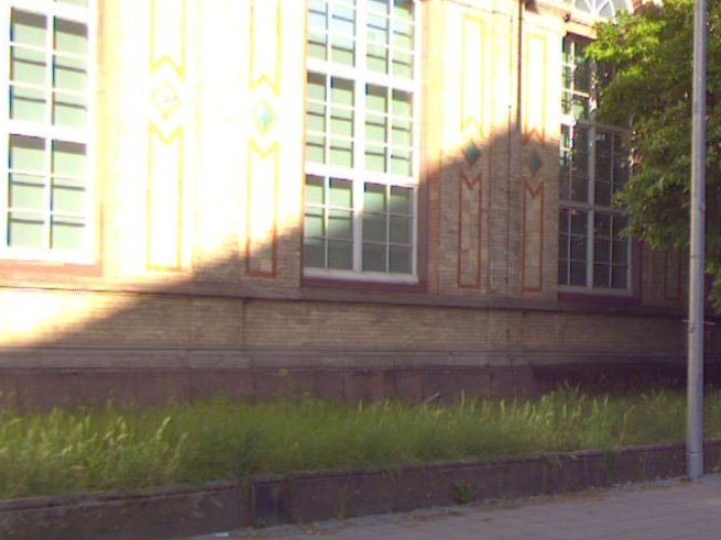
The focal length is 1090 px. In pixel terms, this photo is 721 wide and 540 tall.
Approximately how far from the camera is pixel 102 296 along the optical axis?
1308 cm

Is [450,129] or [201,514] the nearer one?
[201,514]

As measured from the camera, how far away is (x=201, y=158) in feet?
45.4

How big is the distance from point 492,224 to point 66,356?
22.2ft

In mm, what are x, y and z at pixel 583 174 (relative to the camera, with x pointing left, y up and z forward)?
(-3840, 1582, 18511)

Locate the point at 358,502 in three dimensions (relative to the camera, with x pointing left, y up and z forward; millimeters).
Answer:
(6, -1648, 8030)

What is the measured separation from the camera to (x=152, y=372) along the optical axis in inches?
517

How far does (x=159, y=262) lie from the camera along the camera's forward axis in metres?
13.6

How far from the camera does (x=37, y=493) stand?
22.1ft

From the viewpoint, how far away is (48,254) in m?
13.2

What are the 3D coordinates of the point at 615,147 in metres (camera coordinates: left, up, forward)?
(-4.50, 2.07, 18.97)

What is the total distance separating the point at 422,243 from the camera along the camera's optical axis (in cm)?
1624

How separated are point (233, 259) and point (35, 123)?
8.92ft

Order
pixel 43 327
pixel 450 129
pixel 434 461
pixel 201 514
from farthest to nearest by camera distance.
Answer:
pixel 450 129 > pixel 43 327 > pixel 434 461 > pixel 201 514

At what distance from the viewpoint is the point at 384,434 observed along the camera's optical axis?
8462 mm

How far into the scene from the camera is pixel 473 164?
1656 centimetres

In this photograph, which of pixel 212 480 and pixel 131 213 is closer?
pixel 212 480

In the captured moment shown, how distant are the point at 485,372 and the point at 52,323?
637 cm

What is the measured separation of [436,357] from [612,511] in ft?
25.5

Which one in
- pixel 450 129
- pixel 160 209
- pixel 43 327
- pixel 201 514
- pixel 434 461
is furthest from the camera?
pixel 450 129

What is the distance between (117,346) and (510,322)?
6.25 meters

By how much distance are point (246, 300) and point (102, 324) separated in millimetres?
1885

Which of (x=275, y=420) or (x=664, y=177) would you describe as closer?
(x=275, y=420)
